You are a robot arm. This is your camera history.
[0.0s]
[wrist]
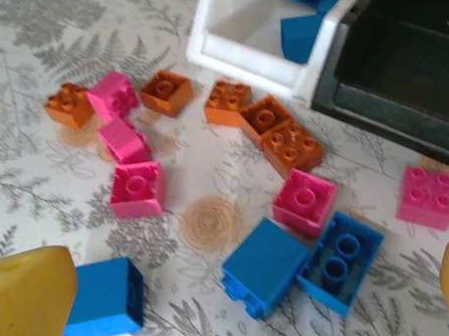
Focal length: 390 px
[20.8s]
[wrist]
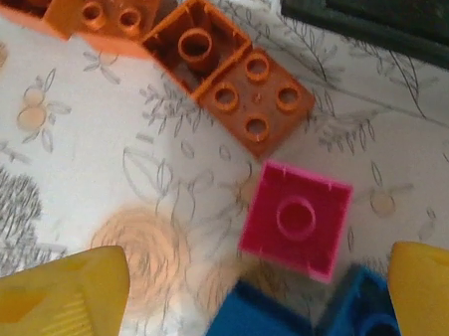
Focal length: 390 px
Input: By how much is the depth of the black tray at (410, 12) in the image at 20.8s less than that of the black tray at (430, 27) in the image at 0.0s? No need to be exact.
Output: 0.25m
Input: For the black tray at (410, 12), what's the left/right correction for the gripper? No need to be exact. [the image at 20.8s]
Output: 0.05m to the right
